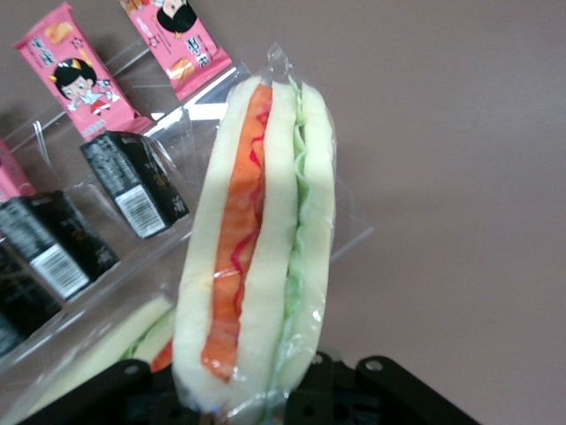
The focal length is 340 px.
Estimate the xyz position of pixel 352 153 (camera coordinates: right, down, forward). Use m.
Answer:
(0.072, -0.065, 0.375)

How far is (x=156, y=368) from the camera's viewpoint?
20.0 cm

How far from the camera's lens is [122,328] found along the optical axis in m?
0.20

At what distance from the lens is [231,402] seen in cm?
8.7

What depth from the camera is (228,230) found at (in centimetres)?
10.7

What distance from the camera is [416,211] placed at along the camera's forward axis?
1.284ft

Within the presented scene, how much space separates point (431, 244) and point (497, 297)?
0.371 ft

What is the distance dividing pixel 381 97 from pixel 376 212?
0.13 metres

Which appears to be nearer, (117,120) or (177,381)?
(177,381)

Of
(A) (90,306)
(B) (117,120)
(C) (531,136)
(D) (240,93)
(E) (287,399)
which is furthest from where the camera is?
(C) (531,136)

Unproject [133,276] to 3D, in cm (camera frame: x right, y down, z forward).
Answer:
(-16.6, 6.9, 36.8)

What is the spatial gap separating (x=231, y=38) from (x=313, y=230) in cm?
30.7

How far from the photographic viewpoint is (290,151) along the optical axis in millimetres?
119

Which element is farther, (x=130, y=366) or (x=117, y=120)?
(x=117, y=120)

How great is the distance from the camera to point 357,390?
10.1cm

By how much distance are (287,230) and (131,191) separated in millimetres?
155

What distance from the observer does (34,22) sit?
327 mm

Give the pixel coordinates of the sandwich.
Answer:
[262,257]
